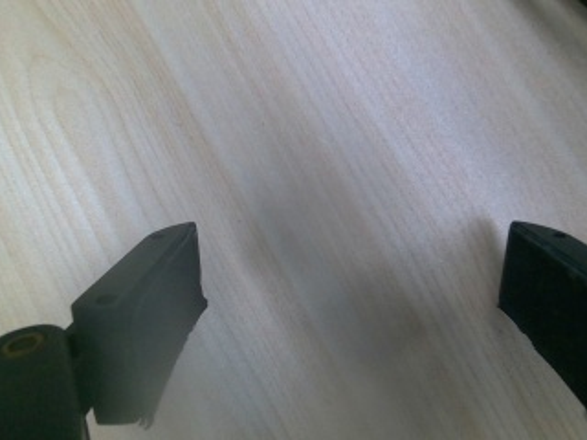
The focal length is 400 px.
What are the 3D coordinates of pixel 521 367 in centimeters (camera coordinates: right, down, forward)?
(6.4, 4.2, 10.8)

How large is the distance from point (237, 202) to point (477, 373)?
85 millimetres

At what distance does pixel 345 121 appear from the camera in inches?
4.48

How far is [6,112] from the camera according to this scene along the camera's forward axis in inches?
5.15

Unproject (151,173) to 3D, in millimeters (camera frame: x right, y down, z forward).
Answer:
(-43, -14, 124)

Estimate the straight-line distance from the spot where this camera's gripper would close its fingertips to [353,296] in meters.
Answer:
0.02

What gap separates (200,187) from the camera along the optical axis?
122 millimetres

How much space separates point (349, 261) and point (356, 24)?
68 mm

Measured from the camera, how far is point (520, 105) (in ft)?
0.35

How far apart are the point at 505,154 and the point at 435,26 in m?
0.04

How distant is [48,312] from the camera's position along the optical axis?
13.1cm

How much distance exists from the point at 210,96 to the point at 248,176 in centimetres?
2.7

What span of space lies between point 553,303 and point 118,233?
11.7 cm

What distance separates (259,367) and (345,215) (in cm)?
5.3

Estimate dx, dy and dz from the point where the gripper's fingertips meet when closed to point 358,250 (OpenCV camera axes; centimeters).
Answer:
(0.4, 0.2, 0.3)

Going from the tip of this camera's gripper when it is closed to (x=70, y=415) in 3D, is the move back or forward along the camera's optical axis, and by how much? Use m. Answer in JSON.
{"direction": "back", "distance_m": 0.061}

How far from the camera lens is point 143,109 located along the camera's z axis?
0.406 feet

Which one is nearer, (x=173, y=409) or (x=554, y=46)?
(x=554, y=46)

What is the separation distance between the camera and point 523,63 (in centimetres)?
10.5

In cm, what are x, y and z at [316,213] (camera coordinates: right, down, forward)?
(0.7, -0.2, 11.6)

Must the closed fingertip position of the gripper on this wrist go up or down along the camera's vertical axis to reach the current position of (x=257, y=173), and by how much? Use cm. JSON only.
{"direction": "up", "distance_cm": 2.0}

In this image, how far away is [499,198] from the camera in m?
0.11

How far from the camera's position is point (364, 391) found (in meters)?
0.12
